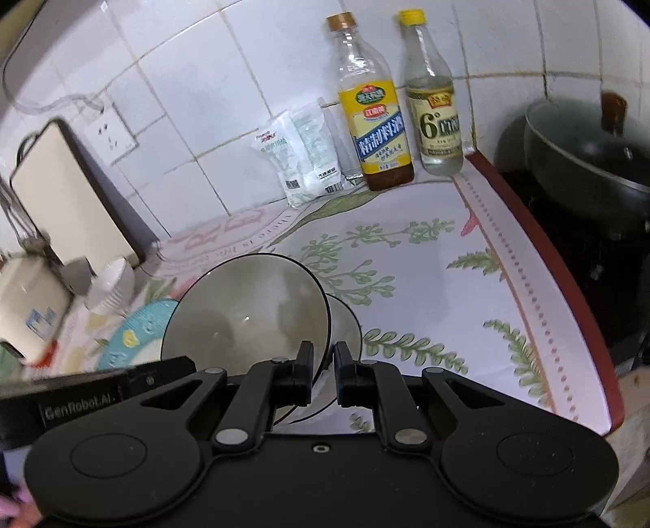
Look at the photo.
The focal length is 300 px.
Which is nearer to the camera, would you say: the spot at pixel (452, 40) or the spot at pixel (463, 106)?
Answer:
The spot at pixel (452, 40).
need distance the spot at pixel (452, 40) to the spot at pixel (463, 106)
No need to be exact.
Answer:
111 mm.
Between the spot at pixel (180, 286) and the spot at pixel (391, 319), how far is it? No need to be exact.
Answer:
333 mm.
